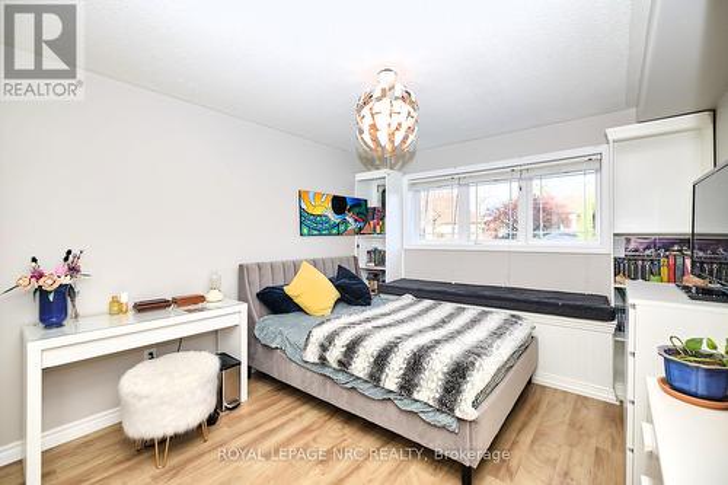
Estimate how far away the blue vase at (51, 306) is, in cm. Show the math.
Endpoints: (60, 285), (60, 327)
Actual size ≈ 26.4 cm
Size in pixels = 327 - 285 = 42 px
Focal length ≈ 310 px
Depth = focal length · actual size / size in pixels = 310 · 26.4 / 42 = 194.9 cm
